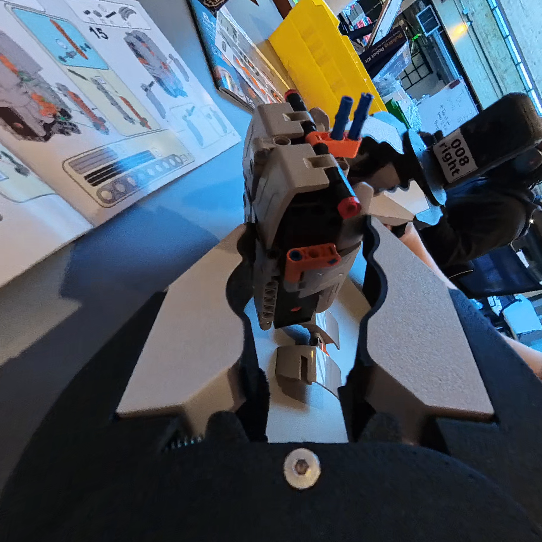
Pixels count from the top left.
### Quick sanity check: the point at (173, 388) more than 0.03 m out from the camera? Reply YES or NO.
YES.

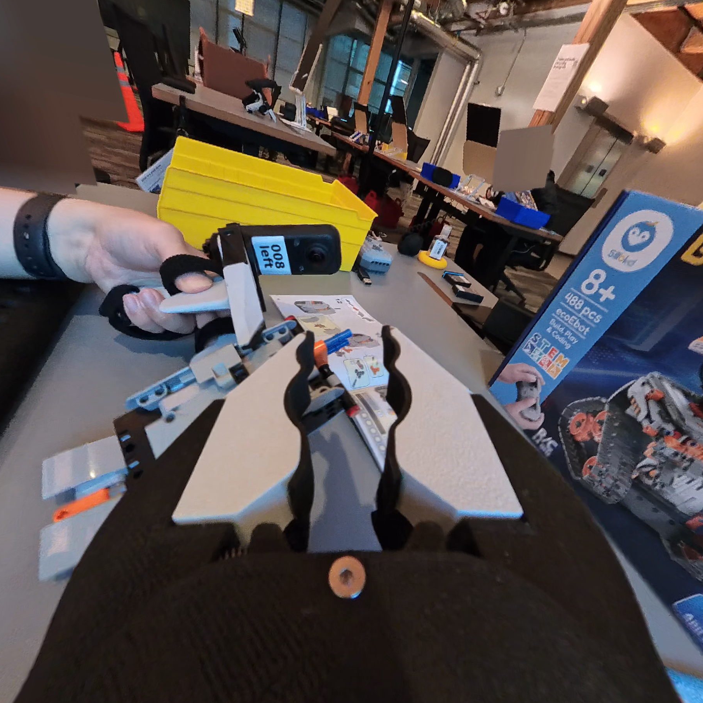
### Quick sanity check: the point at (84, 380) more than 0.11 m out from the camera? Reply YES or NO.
YES.

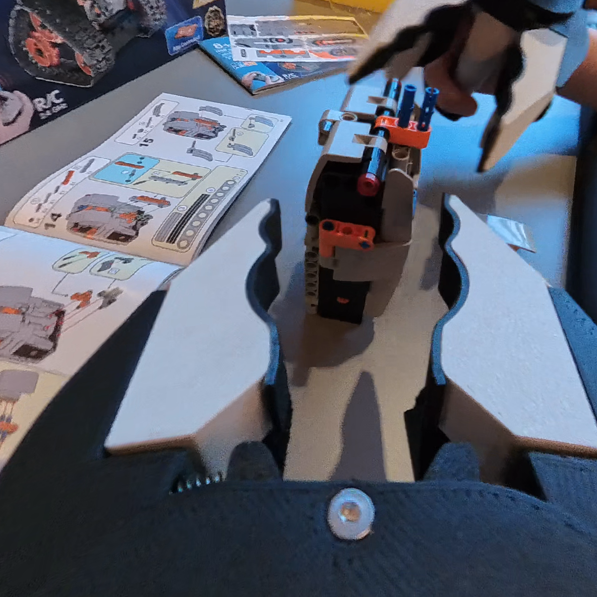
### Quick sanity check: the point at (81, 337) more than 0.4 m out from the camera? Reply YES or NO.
NO.

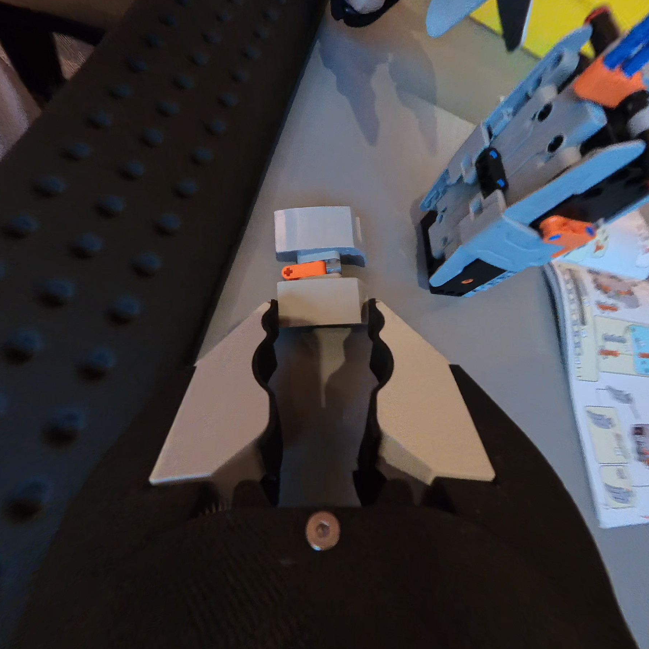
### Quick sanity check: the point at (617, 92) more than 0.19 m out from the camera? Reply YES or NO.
NO.

